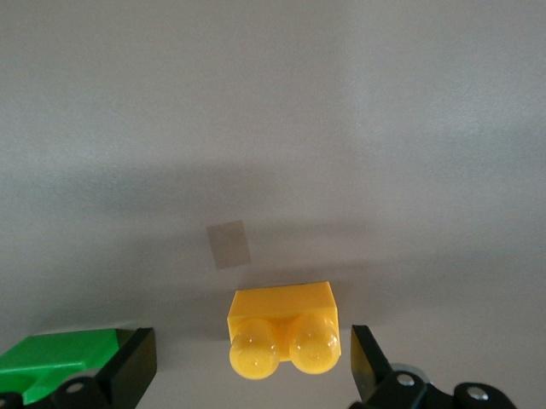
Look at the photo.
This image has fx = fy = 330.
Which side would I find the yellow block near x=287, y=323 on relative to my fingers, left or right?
Right
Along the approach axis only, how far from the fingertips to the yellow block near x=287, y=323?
24 mm
